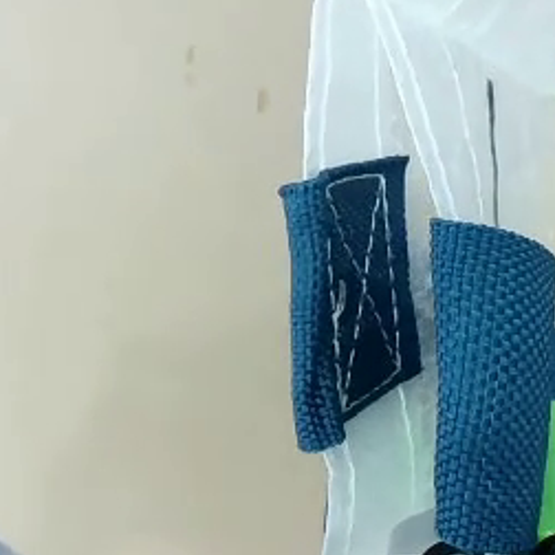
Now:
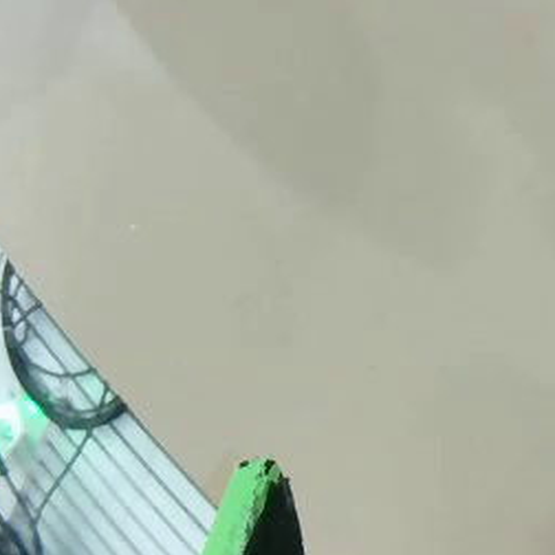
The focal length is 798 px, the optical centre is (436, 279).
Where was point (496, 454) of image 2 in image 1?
out of view
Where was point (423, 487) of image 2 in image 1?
out of view
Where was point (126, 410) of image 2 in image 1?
out of view
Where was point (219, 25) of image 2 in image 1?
[263, 339]
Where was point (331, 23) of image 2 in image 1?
hidden
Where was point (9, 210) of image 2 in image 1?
out of view
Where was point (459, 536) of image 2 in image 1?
out of view
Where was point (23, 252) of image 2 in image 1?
out of view
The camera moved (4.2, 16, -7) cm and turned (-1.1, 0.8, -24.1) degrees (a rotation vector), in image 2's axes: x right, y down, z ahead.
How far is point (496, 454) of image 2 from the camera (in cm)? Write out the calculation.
In image 1: out of view, so can't triangulate
Depth by eye ≈ 44.6 cm
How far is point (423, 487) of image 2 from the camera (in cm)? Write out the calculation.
In image 1: out of view, so can't triangulate
Depth by eye ≈ 46.3 cm
